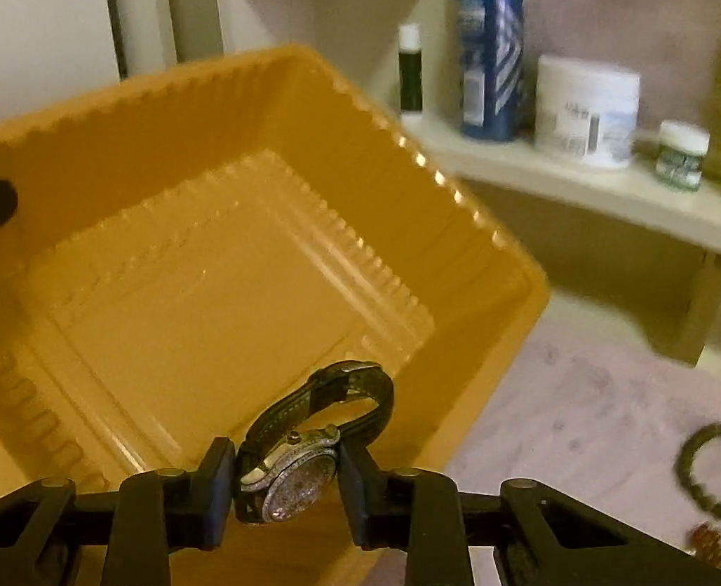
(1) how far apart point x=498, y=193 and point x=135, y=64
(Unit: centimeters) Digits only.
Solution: 38.4
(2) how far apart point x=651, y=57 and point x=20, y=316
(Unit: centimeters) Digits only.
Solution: 36.5
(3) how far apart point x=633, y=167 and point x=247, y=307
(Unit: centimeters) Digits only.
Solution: 23.8
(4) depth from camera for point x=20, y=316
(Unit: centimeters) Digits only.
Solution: 18.3
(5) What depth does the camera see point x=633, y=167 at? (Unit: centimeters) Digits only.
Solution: 27.8
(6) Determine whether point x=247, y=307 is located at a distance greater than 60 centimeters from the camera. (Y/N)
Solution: N
